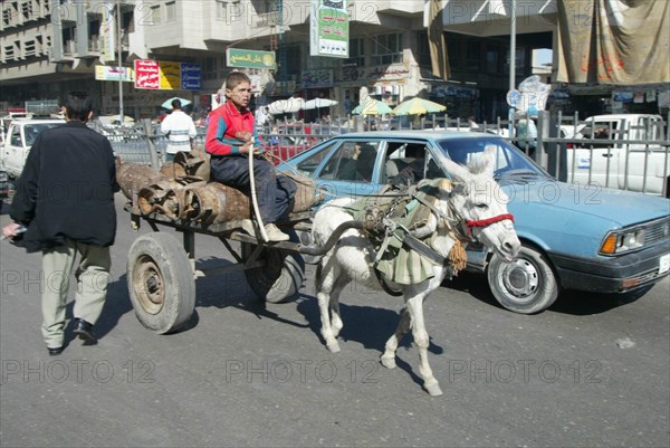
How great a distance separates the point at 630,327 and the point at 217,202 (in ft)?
13.1

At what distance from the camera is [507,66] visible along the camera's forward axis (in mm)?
33188

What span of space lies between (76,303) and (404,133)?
3900mm

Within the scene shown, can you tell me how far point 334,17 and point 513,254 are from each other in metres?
23.2

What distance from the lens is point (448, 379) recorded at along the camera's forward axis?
182 inches

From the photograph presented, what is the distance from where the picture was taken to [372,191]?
22.6 feet

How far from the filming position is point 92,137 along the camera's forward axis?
16.4ft

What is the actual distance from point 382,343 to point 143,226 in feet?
23.9

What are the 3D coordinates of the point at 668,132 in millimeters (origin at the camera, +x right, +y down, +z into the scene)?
(4560, -1253, 8430)

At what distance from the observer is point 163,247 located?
5359 mm

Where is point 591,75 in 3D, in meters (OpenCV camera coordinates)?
(7.59, -4.40, 18.25)

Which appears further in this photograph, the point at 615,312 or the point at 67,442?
the point at 615,312

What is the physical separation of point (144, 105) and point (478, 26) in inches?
1124

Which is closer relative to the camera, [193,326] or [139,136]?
[193,326]

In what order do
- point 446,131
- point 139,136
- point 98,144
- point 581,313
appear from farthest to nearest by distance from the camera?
1. point 139,136
2. point 446,131
3. point 581,313
4. point 98,144

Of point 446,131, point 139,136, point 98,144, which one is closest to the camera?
point 98,144

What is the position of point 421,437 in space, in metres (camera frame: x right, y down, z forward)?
(0.53, 1.30, 3.75)

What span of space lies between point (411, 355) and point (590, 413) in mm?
1453

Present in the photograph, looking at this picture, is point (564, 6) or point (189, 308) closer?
point (189, 308)

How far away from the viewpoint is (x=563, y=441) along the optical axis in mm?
3719

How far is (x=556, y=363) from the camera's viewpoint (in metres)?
4.96

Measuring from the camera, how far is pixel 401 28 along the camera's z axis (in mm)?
28281

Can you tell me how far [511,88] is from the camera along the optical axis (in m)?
19.1
